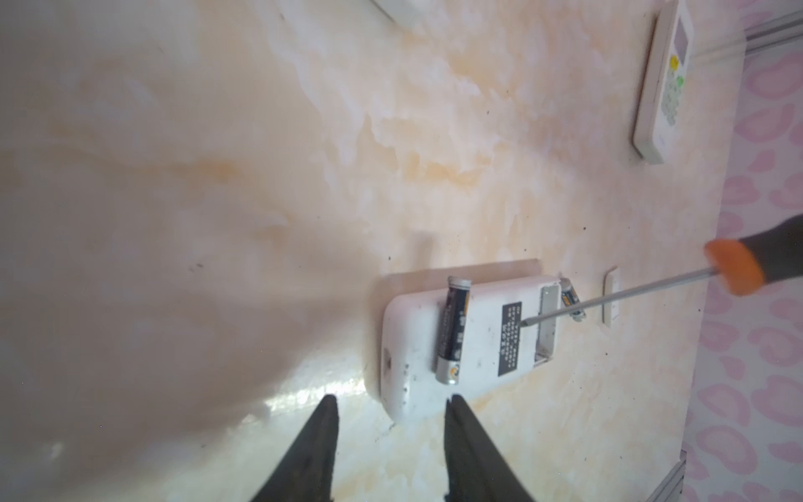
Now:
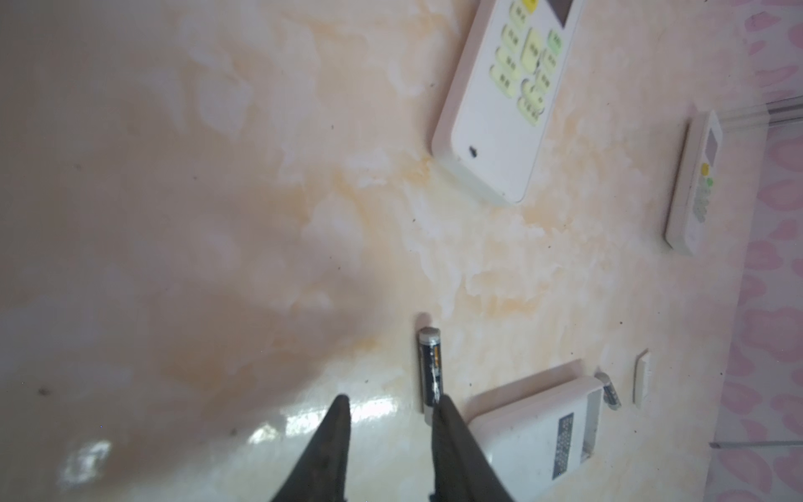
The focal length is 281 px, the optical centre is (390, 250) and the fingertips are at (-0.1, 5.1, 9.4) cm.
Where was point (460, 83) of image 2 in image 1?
out of view
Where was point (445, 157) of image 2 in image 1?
out of view
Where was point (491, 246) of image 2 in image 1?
[406, 88]
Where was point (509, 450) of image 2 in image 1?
[435, 327]
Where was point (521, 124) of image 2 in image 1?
out of view
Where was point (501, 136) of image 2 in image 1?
out of view
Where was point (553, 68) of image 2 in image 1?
out of view
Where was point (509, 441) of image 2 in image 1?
[433, 316]
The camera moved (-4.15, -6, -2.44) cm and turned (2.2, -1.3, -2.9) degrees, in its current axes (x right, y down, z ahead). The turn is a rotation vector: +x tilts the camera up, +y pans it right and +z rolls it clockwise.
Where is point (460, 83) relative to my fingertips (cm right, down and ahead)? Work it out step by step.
Match in image 1: out of view, so can't triangulate
Estimated depth: about 11.5 cm
Right of the camera: about 2.9 cm
Down from the camera: about -6.4 cm
From the fingertips = (right, down, depth) - fingertips = (2.9, -6.4, 11.5) - (-0.1, 5.1, 9.4) = (3.0, -11.5, 2.1) cm
Between the fingers? no
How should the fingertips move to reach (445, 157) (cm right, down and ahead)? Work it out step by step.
Match in image 1: out of view, so can't triangulate
Estimated depth: about 11.6 cm
Right of the camera: about 2.3 cm
Down from the camera: about -3.6 cm
From the fingertips = (right, down, depth) - fingertips = (2.3, -3.6, 11.6) - (-0.1, 5.1, 9.4) = (2.4, -8.7, 2.2) cm
Between the fingers? no
